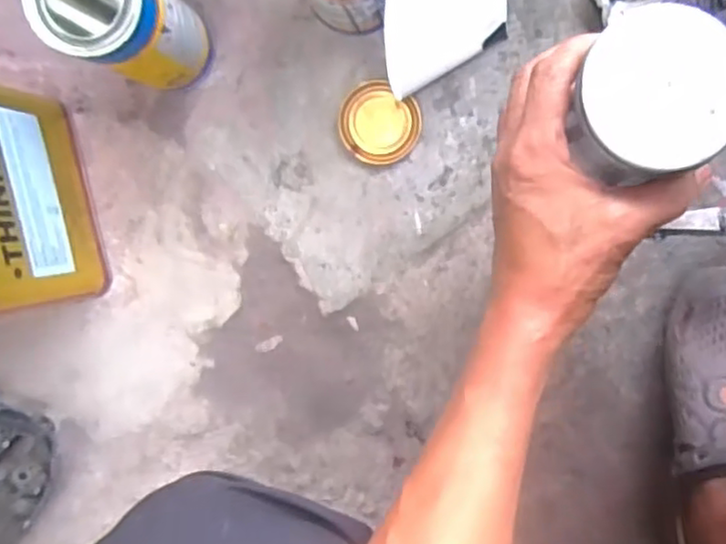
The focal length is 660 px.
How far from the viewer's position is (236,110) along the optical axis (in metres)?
0.560

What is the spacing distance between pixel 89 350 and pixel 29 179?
158 millimetres

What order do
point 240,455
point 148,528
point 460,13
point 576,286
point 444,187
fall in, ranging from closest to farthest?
1. point 576,286
2. point 148,528
3. point 460,13
4. point 444,187
5. point 240,455

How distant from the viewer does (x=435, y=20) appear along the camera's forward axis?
1.608 ft

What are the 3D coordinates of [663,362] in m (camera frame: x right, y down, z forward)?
(0.260, 0.078, 0.540)

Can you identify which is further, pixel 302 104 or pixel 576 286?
pixel 302 104

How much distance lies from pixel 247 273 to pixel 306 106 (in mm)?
146

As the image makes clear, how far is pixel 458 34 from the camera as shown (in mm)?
496

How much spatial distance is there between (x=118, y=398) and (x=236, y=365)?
0.335ft

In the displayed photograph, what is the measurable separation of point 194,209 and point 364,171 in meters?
0.145

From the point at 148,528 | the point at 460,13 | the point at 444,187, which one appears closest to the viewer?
the point at 148,528

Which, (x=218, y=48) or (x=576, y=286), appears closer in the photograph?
(x=576, y=286)

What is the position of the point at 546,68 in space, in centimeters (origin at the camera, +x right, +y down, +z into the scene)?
(9.2, -10.2, 31.9)

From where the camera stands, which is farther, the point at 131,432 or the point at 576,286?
the point at 131,432

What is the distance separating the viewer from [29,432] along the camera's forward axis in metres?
0.563

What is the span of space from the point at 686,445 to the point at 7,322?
57.6 centimetres

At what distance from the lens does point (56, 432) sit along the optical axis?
0.583 m

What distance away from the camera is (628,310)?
1.776 feet

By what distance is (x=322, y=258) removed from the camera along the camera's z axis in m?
0.559

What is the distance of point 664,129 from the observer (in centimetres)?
30.0

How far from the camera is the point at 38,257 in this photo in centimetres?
50.4

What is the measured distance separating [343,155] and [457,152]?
0.092 metres

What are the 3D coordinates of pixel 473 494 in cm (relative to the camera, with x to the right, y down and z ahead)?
(5.4, 10.5, 31.0)
